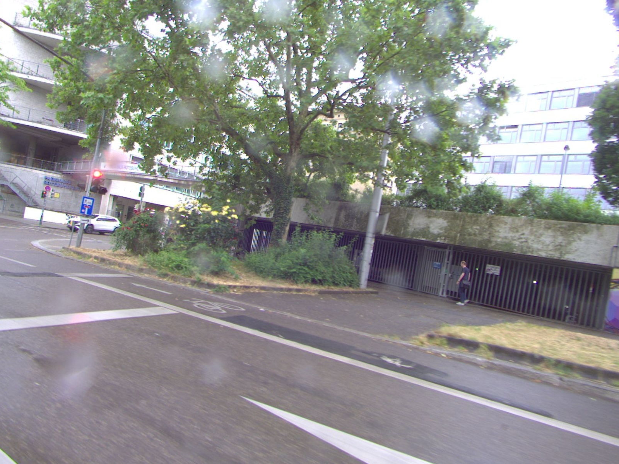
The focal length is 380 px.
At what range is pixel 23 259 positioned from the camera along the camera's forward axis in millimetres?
10752

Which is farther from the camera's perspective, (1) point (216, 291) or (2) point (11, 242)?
(2) point (11, 242)

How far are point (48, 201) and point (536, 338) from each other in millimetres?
42670

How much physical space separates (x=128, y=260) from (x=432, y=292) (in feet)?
47.2

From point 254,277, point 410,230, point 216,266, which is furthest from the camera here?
point 410,230

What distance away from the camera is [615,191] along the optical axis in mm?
10608

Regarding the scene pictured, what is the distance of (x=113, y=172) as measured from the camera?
31.8m

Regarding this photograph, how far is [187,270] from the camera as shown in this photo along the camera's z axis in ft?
35.2

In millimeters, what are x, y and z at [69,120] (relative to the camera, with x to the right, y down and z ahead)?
(-9947, -4427, 15589)

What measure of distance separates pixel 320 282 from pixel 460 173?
605 cm

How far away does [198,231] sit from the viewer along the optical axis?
11558 mm

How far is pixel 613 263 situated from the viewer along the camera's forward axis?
48.1 ft

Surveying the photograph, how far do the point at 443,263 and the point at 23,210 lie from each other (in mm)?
39358

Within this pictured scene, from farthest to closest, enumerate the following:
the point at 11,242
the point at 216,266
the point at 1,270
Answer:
the point at 11,242 > the point at 216,266 > the point at 1,270

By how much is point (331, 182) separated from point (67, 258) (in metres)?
15.7

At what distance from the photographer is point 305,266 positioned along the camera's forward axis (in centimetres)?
1323

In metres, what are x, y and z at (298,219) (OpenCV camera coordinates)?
(-0.70, -0.72, 24.12)

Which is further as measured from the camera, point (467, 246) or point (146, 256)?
point (467, 246)

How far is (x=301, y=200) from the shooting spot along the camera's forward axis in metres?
24.4

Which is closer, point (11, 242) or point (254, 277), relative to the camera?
point (254, 277)

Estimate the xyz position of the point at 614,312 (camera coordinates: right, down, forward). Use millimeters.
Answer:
(11241, 2874, 14427)

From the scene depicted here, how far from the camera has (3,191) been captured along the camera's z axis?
36.7 meters

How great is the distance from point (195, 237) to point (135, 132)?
35.7 ft
